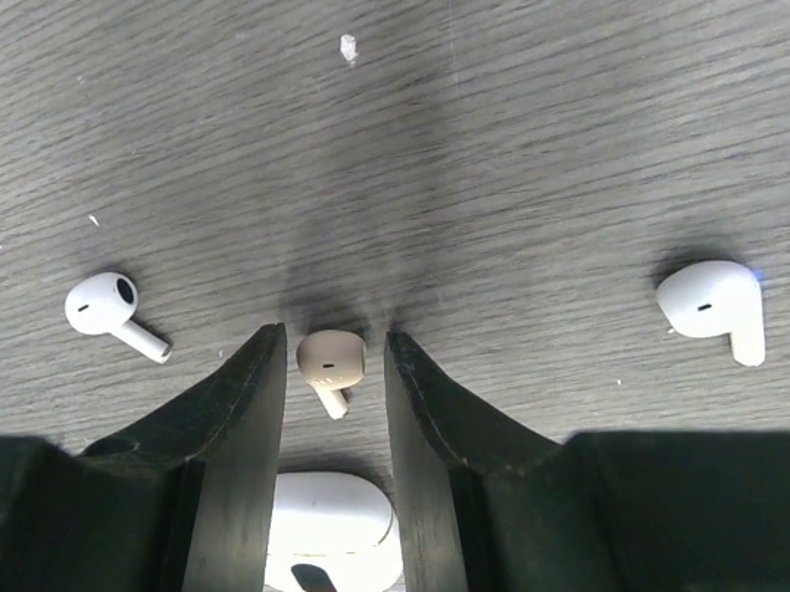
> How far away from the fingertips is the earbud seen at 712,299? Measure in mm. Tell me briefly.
Approximately 85 mm.
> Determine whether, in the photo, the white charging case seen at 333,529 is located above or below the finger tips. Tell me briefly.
The white charging case seen at 333,529 appears below the finger tips in the photo.
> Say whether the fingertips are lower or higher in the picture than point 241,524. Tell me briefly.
In the picture, the fingertips appear higher than point 241,524.
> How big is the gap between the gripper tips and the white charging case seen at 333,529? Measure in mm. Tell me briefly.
Approximately 56 mm.
